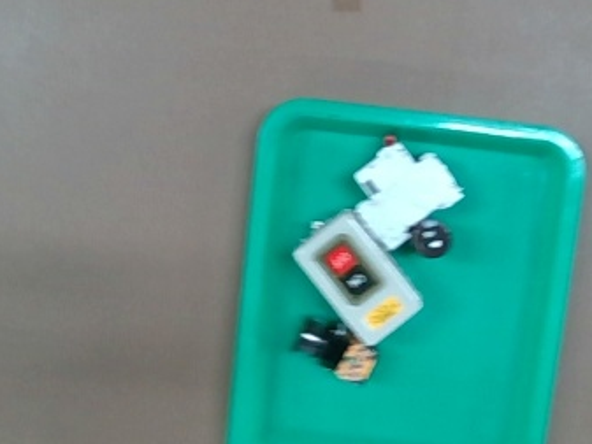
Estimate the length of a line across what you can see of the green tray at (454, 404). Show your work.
Physical size ≈ 26.2 cm
Edge pixels: (243, 289), (562, 327)
Size in the image = √((562 - 243)² + (327 - 289)²) = 321 px
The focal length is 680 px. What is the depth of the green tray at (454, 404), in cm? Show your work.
Distance = focal length · physical size / size in the image = 680 · 26.2 / 321 = 55.5 cm
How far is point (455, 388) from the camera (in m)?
0.59
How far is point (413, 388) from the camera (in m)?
0.59
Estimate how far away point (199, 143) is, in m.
0.57
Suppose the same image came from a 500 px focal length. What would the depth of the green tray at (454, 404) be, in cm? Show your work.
Distance = focal length · physical size / size in the image = 500 · 26.2 / 321 = 40.8 cm
